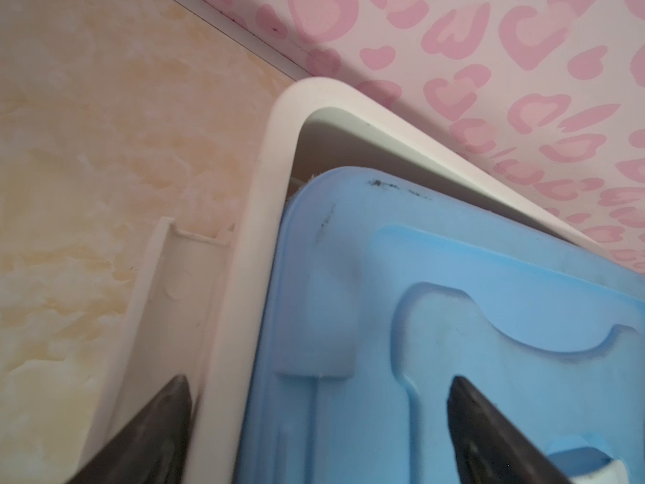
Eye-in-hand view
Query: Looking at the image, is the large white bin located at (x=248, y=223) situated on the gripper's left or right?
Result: left
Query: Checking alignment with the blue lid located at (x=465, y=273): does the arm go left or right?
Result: right
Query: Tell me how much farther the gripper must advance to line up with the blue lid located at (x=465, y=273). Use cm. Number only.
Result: 5
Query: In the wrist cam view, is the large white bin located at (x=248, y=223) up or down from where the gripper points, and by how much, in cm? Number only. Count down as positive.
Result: -4
